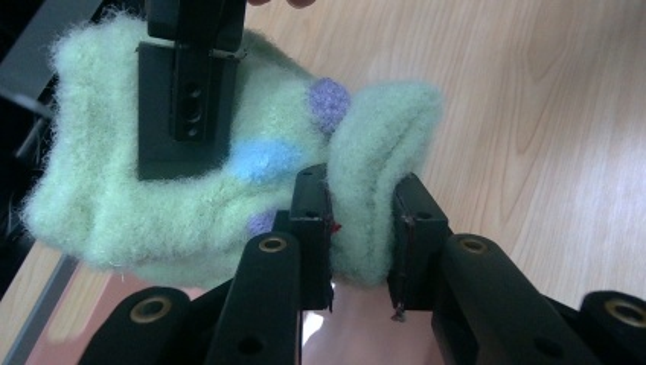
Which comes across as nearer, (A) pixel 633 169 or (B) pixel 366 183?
(B) pixel 366 183

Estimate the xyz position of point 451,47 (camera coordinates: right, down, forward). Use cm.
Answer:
(10.7, -11.2, 27.3)

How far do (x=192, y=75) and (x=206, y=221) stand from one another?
0.037 meters

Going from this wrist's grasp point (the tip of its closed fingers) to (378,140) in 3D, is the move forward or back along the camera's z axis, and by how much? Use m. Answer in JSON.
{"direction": "back", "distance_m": 0.030}

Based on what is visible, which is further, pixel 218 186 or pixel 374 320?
pixel 374 320

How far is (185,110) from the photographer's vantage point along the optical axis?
0.075 metres

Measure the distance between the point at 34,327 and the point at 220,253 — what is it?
1.301ft

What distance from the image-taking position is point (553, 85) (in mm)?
231

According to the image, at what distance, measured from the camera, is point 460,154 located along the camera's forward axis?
239mm

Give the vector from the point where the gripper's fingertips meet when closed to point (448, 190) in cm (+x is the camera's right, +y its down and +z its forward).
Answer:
(7.9, -0.2, 12.0)

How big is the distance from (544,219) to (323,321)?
158mm

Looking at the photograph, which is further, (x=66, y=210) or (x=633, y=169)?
(x=633, y=169)

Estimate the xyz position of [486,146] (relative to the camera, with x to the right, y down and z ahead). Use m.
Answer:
(0.116, -0.026, 0.234)

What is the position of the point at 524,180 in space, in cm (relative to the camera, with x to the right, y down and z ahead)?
(13.3, -0.2, 21.7)

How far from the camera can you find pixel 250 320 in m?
0.051

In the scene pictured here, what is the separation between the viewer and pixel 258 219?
0.089 meters

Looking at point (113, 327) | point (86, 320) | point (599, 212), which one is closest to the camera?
point (113, 327)

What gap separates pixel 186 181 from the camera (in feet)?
0.282

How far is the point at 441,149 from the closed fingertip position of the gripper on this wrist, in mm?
157

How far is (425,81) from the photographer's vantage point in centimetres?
27.1

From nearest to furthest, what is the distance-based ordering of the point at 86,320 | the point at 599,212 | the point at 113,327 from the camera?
the point at 113,327
the point at 599,212
the point at 86,320

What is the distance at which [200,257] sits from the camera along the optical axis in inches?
3.65

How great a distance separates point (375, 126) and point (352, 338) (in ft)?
0.590

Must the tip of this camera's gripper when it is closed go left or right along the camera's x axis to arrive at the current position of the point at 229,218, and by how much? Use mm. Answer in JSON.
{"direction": "left", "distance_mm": 34}

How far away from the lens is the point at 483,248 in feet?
0.230

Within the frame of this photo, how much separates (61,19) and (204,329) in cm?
162.0

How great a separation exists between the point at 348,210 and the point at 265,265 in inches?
1.20
